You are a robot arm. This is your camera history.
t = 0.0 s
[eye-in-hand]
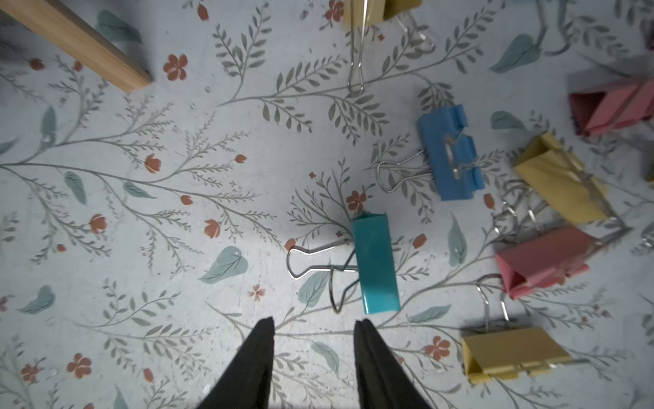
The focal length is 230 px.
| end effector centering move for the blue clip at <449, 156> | 0.079 m to the right, 0.048 m up |
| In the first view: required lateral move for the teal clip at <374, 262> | right |
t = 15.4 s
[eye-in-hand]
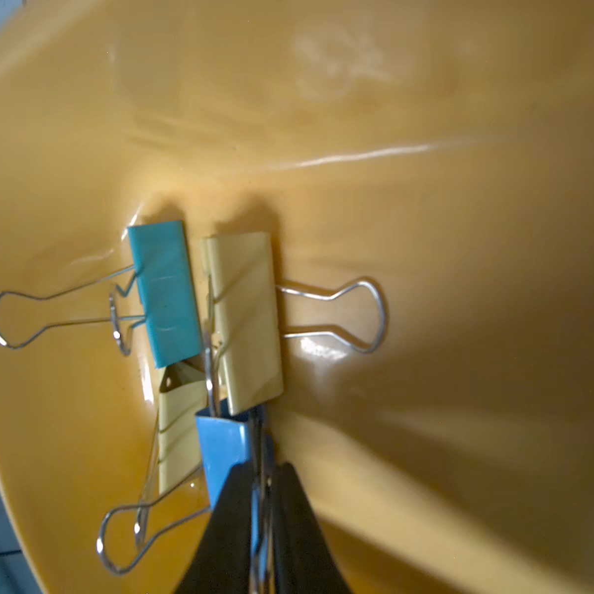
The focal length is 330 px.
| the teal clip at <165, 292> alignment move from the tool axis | 0.037 m to the left, 0.033 m up |
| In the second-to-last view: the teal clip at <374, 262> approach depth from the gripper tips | 0.037 m |
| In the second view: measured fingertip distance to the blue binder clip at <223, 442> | 0.018 m |
